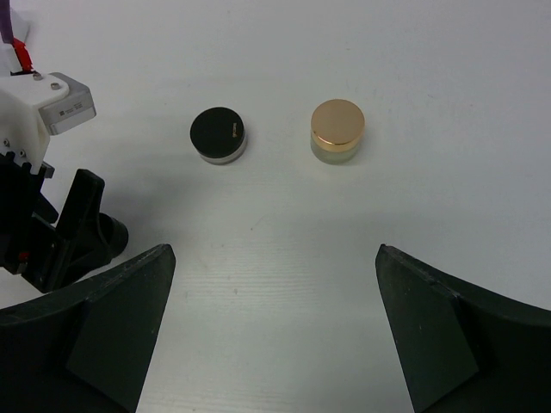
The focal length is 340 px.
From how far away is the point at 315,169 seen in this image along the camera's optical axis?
38.1 centimetres

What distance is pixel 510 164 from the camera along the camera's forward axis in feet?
1.192

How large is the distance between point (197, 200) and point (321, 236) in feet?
0.469

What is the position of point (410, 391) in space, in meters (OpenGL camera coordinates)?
(0.046, -0.062, -0.112)

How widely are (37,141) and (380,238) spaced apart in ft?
1.014

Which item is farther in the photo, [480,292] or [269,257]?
[269,257]

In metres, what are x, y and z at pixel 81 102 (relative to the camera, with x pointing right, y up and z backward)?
(-0.138, 0.074, -0.243)

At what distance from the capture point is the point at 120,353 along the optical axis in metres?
0.101

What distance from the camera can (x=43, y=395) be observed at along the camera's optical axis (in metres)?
0.070

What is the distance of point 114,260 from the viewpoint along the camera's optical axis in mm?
367

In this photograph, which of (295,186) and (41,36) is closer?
(295,186)

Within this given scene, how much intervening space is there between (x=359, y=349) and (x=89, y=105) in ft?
1.019

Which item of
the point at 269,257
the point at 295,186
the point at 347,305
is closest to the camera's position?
the point at 347,305

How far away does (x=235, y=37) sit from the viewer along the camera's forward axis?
0.453m

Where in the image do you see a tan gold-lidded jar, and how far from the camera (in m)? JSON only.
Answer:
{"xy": [336, 129], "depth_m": 0.345}

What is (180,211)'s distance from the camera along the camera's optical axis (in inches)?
14.94

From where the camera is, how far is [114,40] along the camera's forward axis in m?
0.471

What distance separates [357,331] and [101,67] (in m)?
0.461
